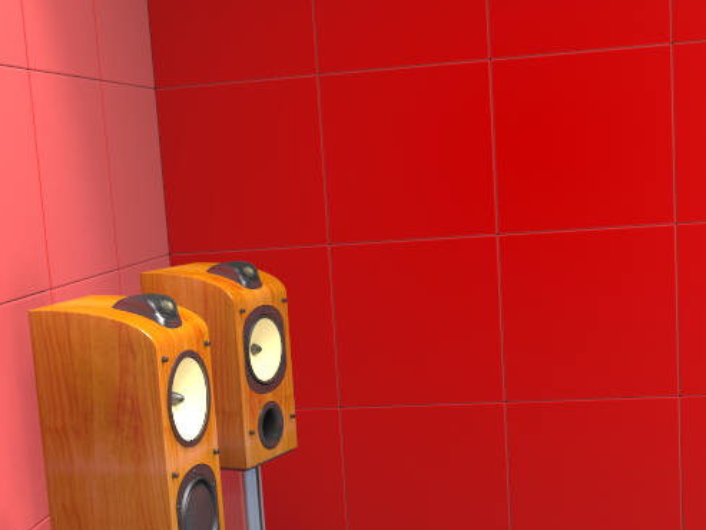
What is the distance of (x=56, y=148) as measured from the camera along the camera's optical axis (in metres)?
3.02

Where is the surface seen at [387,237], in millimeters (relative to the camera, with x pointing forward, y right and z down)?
(3810, 100, -81)

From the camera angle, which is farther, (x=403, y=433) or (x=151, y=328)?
(x=403, y=433)

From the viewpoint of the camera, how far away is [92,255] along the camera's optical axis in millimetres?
3213

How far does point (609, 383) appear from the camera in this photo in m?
3.76

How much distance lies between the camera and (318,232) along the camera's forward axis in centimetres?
384

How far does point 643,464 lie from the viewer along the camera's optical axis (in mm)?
3767

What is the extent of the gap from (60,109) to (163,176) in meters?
0.84

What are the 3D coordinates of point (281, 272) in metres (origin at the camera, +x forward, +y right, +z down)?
(3.86, -0.22, 0.02)

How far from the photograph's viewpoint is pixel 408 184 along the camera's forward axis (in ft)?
12.4

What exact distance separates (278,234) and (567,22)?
1.03 meters

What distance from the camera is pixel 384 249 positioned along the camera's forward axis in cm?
381

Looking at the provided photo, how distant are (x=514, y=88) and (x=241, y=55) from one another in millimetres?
807

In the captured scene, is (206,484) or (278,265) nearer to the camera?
(206,484)

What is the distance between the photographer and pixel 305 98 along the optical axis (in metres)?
3.81

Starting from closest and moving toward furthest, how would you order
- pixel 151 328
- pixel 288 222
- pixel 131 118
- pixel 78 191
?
pixel 151 328 → pixel 78 191 → pixel 131 118 → pixel 288 222

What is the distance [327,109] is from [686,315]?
120 centimetres

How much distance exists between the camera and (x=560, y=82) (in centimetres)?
370

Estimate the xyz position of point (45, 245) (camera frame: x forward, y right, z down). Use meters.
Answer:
(2.90, -0.71, -0.05)

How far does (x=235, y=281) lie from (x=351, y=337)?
4.24 ft

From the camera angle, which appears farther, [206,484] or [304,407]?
[304,407]

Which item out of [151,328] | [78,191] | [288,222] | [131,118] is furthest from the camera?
[288,222]

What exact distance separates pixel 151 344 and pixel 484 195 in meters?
1.93
